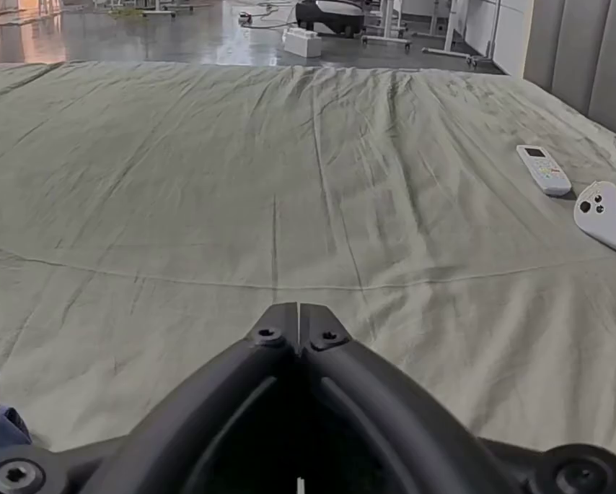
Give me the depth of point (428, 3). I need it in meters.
about 4.452 m
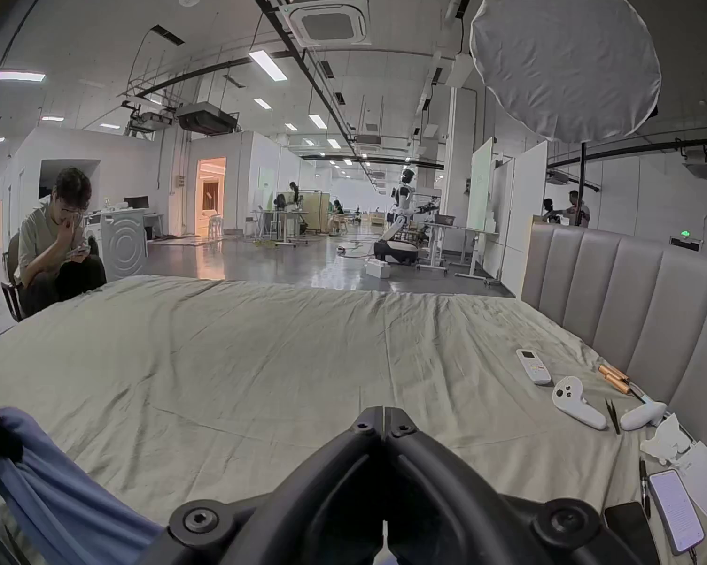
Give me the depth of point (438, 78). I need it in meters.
about 5.124 m
